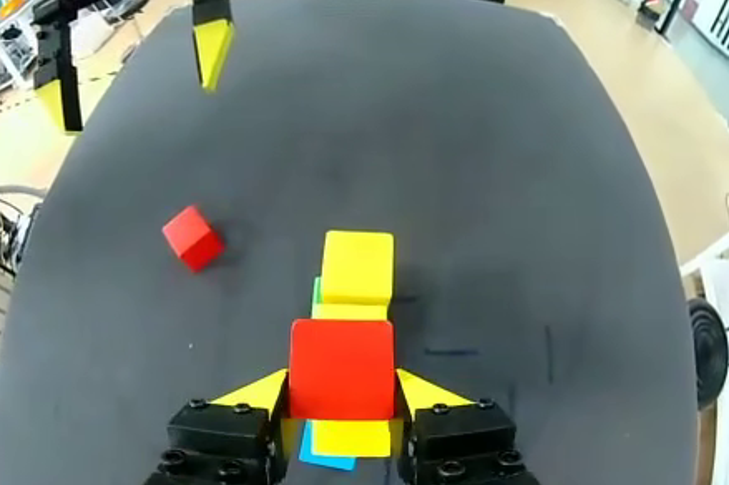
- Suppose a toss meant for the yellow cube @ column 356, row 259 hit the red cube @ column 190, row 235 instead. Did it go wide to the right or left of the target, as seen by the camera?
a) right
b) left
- b
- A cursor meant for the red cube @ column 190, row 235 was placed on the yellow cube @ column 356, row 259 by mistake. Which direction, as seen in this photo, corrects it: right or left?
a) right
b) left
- b
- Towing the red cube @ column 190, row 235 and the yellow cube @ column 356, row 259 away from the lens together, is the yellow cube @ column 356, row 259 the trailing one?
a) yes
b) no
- a
